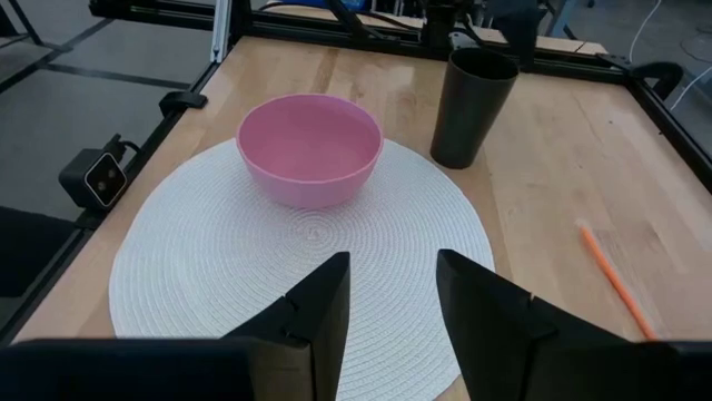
Prompt: Looking at the picture, what's the actual width of the bowl? Tell me briefly.
Response: I'd say 14.2 cm.

Prompt: Compute the norm of the vector from the bowl at (312, 145) to the stick at (612, 277). Tell me briefly.
Response: The distance is about 35.4 cm.

